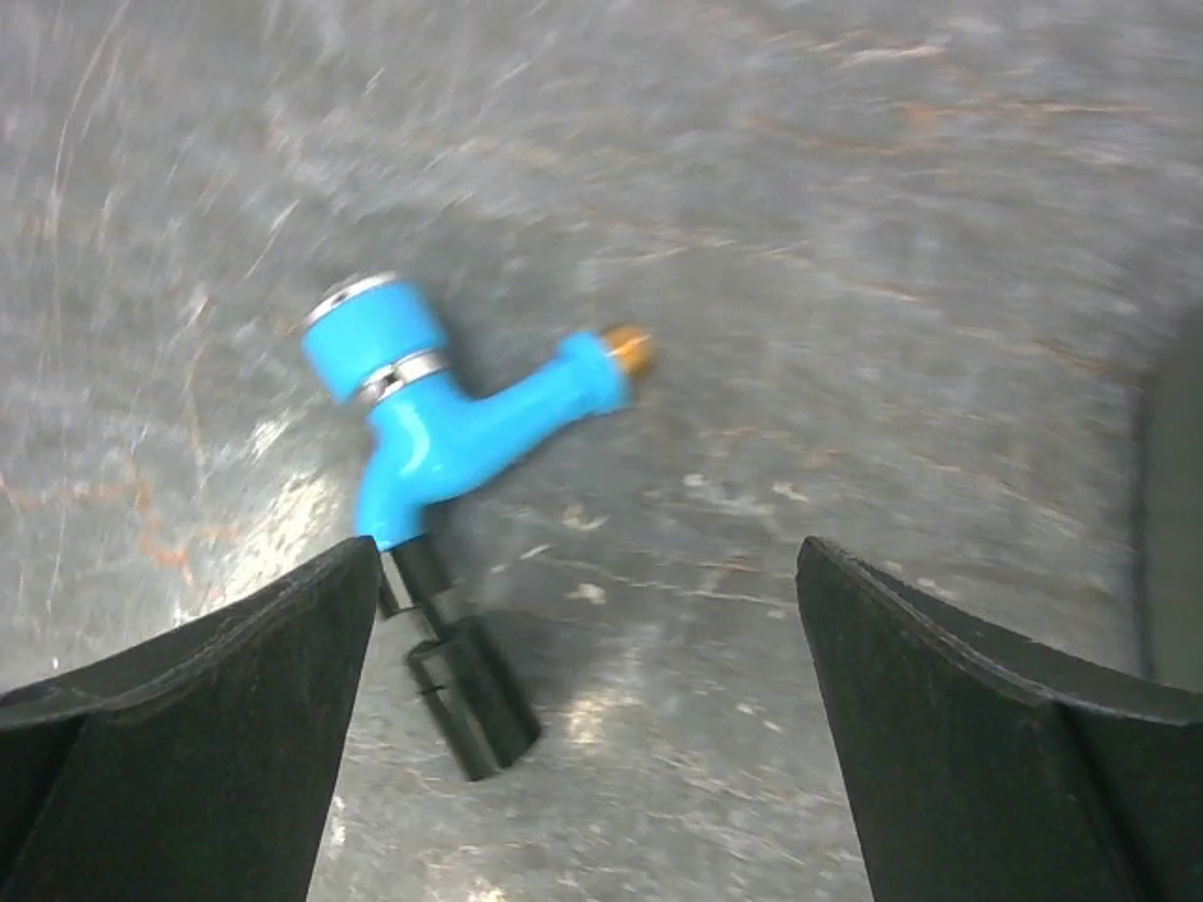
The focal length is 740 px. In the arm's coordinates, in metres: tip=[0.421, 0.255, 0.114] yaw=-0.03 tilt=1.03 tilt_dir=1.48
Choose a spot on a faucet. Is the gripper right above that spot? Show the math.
Faucet: pixel (373, 339)
Going straight down, the gripper lands at: (564, 562)
Gap right in the image ≈ -0.057 m
Gap up in the image ≈ 0.062 m
Image right, in the arm's axes = (cos(yaw), sin(yaw)) = (cos(-0.03), sin(-0.03)) = (1.000, -0.030)
Image up, in the arm's axes = (-sin(yaw), cos(yaw)) = (0.030, 1.000)
Move = gap right × image right + gap up × image up = -0.057 × (1.000, -0.030) + 0.062 × (0.030, 1.000) = (-0.055, 0.064) m
Target = tip + move = (0.421, 0.255) + (-0.055, 0.064) = (0.366, 0.319) m
Length of the move = √((-0.055)² + 0.064²) = 0.084 m
Lined up (within 0.02 m)? 0.084 ≥ 0.02, so no
